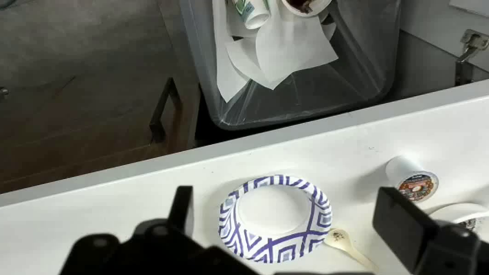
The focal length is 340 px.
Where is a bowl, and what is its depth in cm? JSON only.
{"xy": [275, 212], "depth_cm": 47.9}
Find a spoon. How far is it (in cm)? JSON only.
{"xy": [336, 239], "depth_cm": 50.6}
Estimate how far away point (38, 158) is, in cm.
68.3
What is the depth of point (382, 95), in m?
0.691
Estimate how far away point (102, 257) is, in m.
0.102
